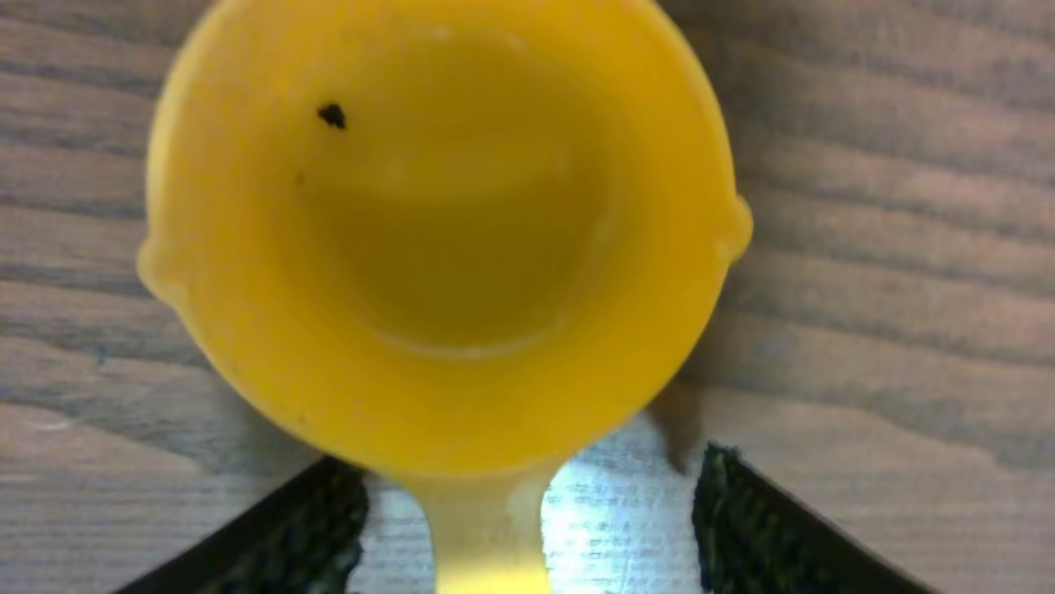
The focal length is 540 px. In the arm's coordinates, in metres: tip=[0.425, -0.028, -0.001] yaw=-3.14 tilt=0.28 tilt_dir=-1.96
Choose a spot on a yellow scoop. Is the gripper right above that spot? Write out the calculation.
Yellow scoop: at (452, 220)
Where the gripper would land: (525, 487)
Gap right in the image ~ -0.012 m
Gap up in the image ~ 0.047 m
Image right, in the arm's axes = (cos(yaw), sin(yaw)) = (cos(-3.14), sin(-3.14)) = (-1.000, -0.002)
Image up, in the arm's axes = (-sin(yaw), cos(yaw)) = (0.002, -1.000)
Move = gap right * image right + gap up * image up = -0.012 * (-1.000, -0.002) + 0.047 * (0.002, -1.000) = (0.012, -0.047) m
Goal = tip + move = (0.425, -0.028) + (0.012, -0.047) = (0.437, -0.075) m
Distance to move = sqrt(0.012**2 + (-0.047)**2) = 0.049 m
Lined up (within 0.02 m)? 0.049 >= 0.02, so no
